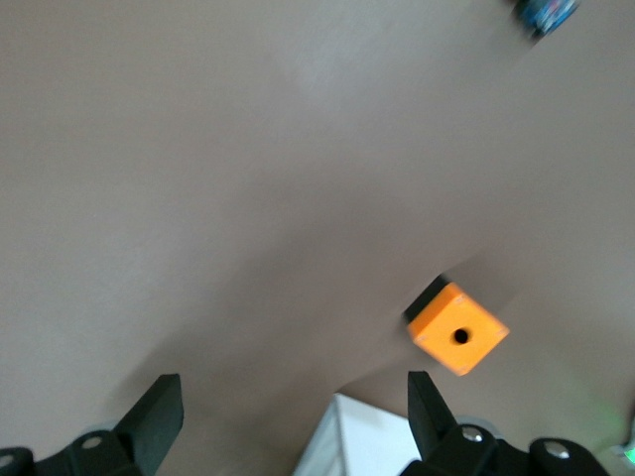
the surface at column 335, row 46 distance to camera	39.6 centimeters
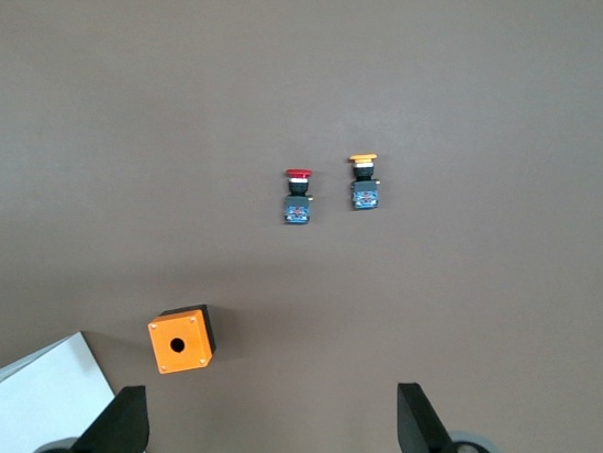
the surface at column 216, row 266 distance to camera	65.6 centimeters
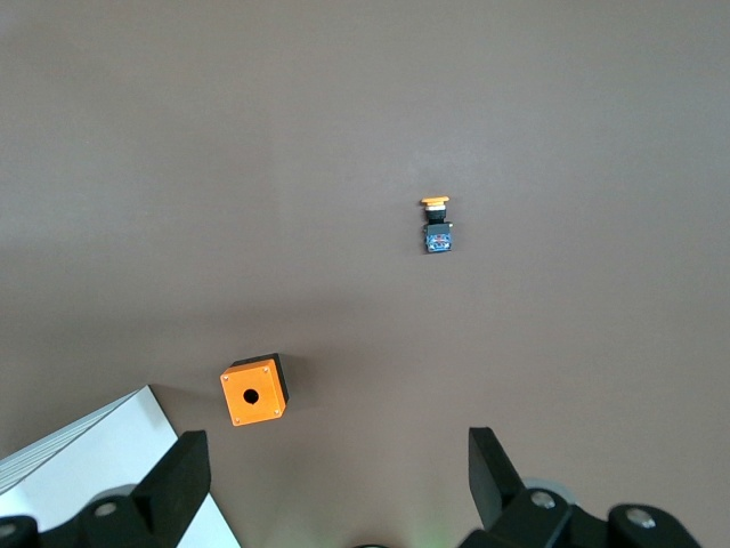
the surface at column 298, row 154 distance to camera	63.8 centimeters
